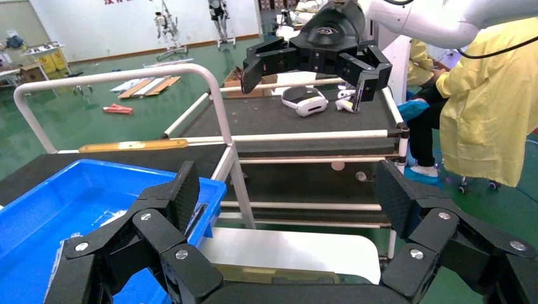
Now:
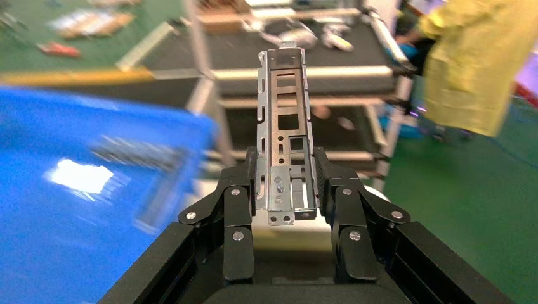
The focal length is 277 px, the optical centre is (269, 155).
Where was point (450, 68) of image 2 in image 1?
[460, 124]
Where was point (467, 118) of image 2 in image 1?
[486, 169]
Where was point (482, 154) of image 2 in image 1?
[509, 205]
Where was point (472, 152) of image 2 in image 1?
[498, 202]
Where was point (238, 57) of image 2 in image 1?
[262, 120]
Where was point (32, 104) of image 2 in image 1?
[113, 173]
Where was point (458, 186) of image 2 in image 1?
hidden
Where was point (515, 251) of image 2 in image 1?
out of view
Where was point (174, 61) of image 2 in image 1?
[209, 124]
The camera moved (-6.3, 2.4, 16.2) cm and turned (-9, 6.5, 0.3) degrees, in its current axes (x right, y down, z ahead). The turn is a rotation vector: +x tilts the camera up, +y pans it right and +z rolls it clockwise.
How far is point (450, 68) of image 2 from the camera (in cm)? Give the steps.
Match in image 1: (460, 124)
Lens distortion: small
Corrected for the turn = (460, 124) rotated by (9, -6.5, -0.3) degrees = (421, 82)
Parallax in x = 421 - 450 = -29 px
Pixels from centre = 421 - 269 = 152 px
Depth = (focal length * move right - pixels from centre * move ahead) / parallax = (277 * (-6.3) - 152 * 16.2) / (-29) = (-1745.1 - 2462.4) / (-29) = -4207.5 / (-29) = 145.1 cm
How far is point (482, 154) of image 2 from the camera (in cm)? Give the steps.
Match in image 1: (509, 205)
Lens distortion: small
Corrected for the turn = (509, 205) rotated by (9, -6.5, -0.3) degrees = (456, 158)
Parallax in x = 456 - 482 = -26 px
Pixels from centre = 456 - 269 = 187 px
Depth = (focal length * move right - pixels from centre * move ahead) / parallax = (277 * (-6.3) - 187 * 16.2) / (-26) = (-1745.1 - 3029.4) / (-26) = -4774.5 / (-26) = 183.6 cm
